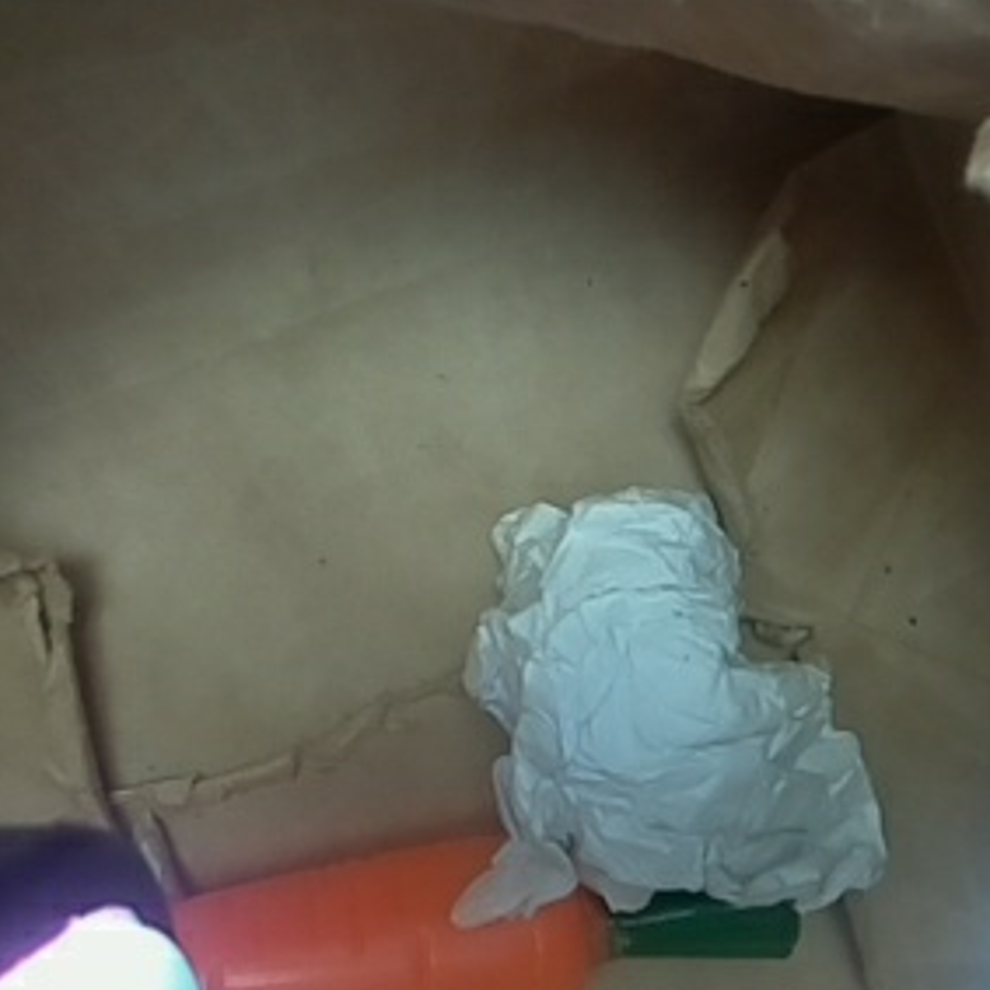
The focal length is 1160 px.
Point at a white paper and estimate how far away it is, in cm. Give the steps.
Pixel: (676, 764)
Endpoints: (653, 490), (670, 885)
Size in the image = sqrt((670 - 653)^2 + (885 - 490)^2) = 395 px
Physical size: about 4.9 cm
Distance from the camera = focal length * physical size / size in the image = 1160 * 4.9 / 395 = 14.4 cm
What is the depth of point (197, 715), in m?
0.175
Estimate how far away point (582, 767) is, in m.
0.136
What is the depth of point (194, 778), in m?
0.174
